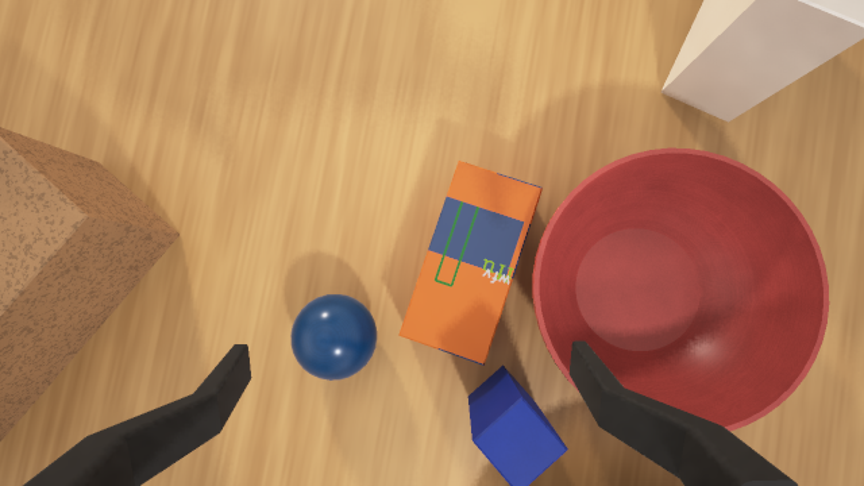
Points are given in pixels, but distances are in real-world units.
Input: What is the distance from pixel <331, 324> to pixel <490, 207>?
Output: 9 centimeters
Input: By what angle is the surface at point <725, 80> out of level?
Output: 90°
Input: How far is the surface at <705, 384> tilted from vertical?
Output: 33°
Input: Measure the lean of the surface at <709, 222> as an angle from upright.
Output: 39°
